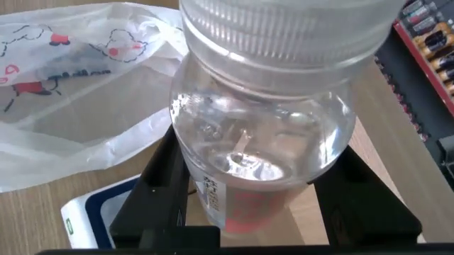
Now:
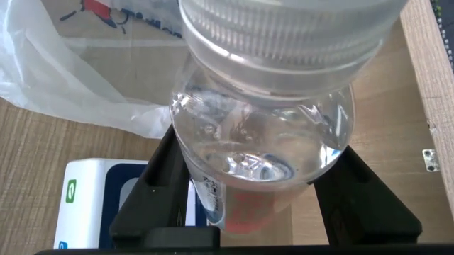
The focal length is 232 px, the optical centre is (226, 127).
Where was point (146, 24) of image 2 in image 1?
[74, 78]
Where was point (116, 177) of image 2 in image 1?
[93, 204]
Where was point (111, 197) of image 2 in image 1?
[95, 219]
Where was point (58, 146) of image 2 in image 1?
[49, 200]
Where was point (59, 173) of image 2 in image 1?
[58, 218]
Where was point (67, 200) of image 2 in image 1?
[71, 233]
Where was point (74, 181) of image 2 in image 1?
[68, 219]
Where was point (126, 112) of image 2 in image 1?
[82, 157]
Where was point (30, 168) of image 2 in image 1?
[36, 223]
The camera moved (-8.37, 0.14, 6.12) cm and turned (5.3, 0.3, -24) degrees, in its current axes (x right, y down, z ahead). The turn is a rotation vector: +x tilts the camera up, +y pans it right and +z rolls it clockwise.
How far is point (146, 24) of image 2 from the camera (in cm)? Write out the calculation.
In image 1: (74, 78)
Lens distortion: small
Corrected for the turn = (74, 78) rotated by (-5.3, -0.3, 24) degrees = (104, 43)
Disparity in x = 104 - 146 = -42 px
Pixels from centre = 104 - 226 = -122 px
Depth = (focal length × move right - pixels from centre × move ahead) / disparity = (232 × (-8.37) - (-122) × 6.12) / (-42) = (-1941.84 - (-746.64)) / (-42) = -1195.2 / (-42) = 28.5 cm
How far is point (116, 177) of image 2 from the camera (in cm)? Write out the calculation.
In image 1: (93, 204)
Lens distortion: small
Corrected for the turn = (93, 204) rotated by (-5.3, -0.3, 24) degrees = (63, 165)
Disparity in x = 63 - 116 = -53 px
Pixels from centre = 63 - 226 = -163 px
Depth = (focal length × move right - pixels from centre × move ahead) / disparity = (232 × (-8.37) - (-163) × 6.12) / (-53) = (-1941.84 - (-997.56)) / (-53) = -944.28 / (-53) = 17.8 cm
